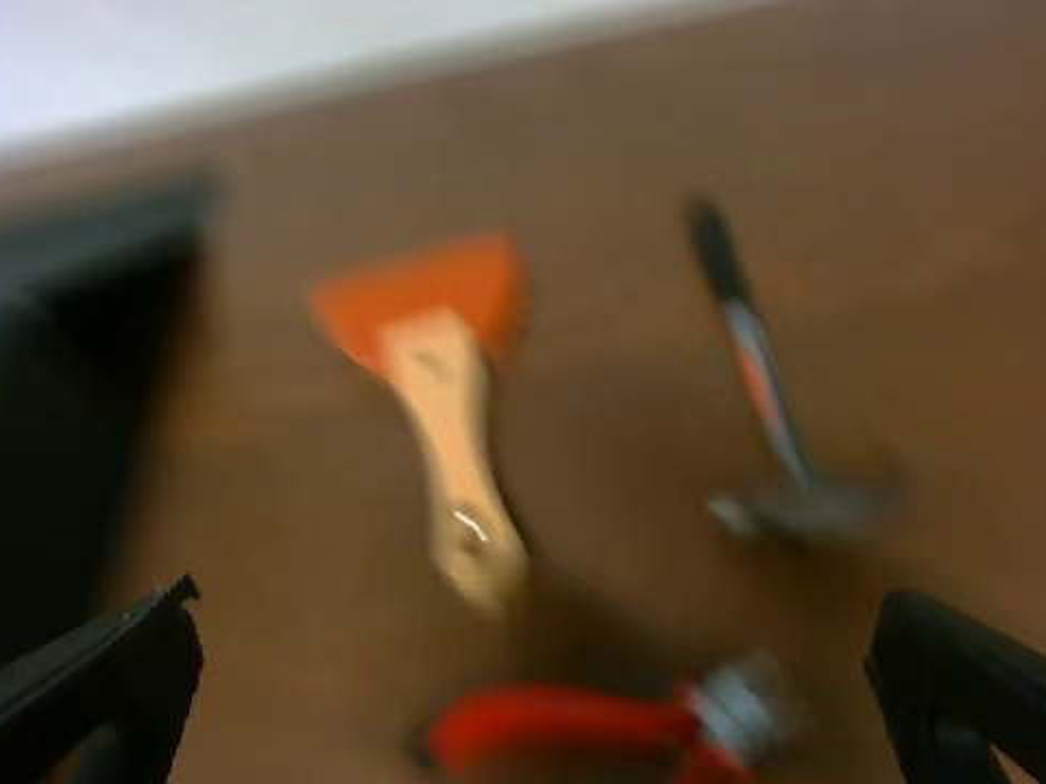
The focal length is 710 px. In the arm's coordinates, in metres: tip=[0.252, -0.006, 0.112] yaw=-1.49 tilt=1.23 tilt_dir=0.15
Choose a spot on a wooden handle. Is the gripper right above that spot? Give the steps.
Wooden handle: pixel (434, 366)
Where the gripper would land: below the image
Error right in the image ≈ -0.059 m
Error up in the image ≈ 0.167 m
Image right, in the arm's axes = (cos(yaw), sin(yaw)) = (cos(-1.49), sin(-1.49)) = (0.081, -0.997)
Image up, in the arm's axes = (-sin(yaw), cos(yaw)) = (0.997, 0.081)
Move = error right * image right + error up * image up = -0.059 * (0.081, -0.997) + 0.167 * (0.997, 0.081) = (0.162, 0.072) m
Target = tip + move = (0.252, -0.006) + (0.162, 0.072) = (0.414, 0.066) m
Distance to move = sqrt(0.162^2 + 0.072^2) = 0.177 m
Lined up (within 0.02 m)? 0.177 >= 0.02, so no
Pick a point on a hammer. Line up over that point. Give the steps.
Hammer: pixel (822, 510)
Where the gripper would land: below the image
Error right in the image ≈ 0.073 m
Error up in the image ≈ 0.089 m
Image right, in the arm's axes = (cos(yaw), sin(yaw)) = (cos(-1.49), sin(-1.49)) = (0.081, -0.997)
Image up, in the arm's axes = (-sin(yaw), cos(yaw)) = (0.997, 0.081)
Move = error right * image right + error up * image up = 0.073 * (0.081, -0.997) + 0.089 * (0.997, 0.081) = (0.095, -0.066) m
Target = tip + move = (0.252, -0.006) + (0.095, -0.066) = (0.347, -0.072) m
Distance to move = sqrt(0.095^2 + (-0.066)^2) = 0.116 m
Lined up to begin with (within 0.02 m)? 0.116 >= 0.02, so no
